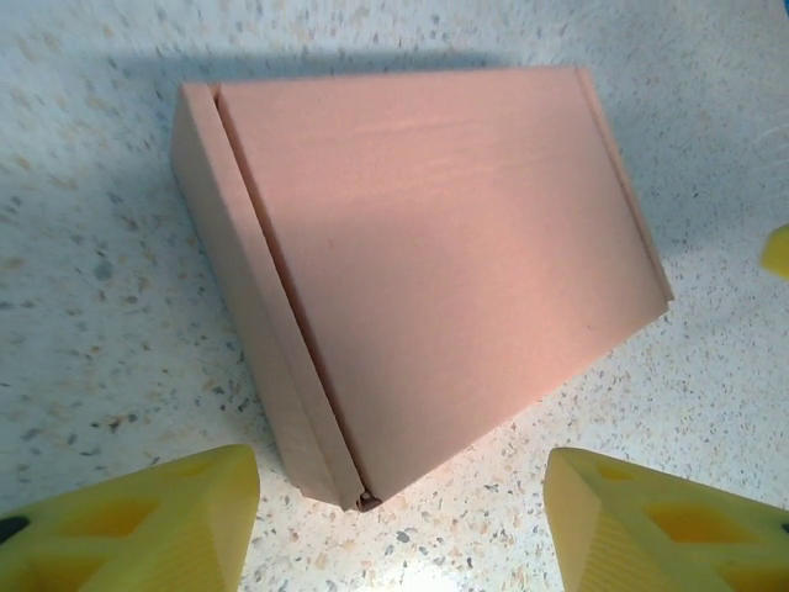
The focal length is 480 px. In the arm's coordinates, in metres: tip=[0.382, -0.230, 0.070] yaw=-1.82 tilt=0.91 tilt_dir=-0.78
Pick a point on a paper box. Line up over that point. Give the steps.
Paper box: pixel (419, 273)
Going straight down, the gripper lands at: (361, 466)
Offset right in the picture ≈ 0.015 m
Offset up in the picture ≈ 0.047 m
Picture right, in the arm's axes = (cos(yaw), sin(yaw)) = (cos(-1.82), sin(-1.82)) = (-0.247, -0.969)
Picture up, in the arm's axes = (-sin(yaw), cos(yaw)) = (0.969, -0.247)
Move = offset right × picture right + offset up × picture up = 0.015 × (-0.247, -0.969) + 0.047 × (0.969, -0.247) = (0.042, -0.026) m
Goal = tip + move = (0.382, -0.230) + (0.042, -0.026) = (0.424, -0.256) m
Length of the move = √(0.042² + (-0.026)²) = 0.049 m
Lined up before moving (within 0.02 m)? 0.049 ≥ 0.02, so no
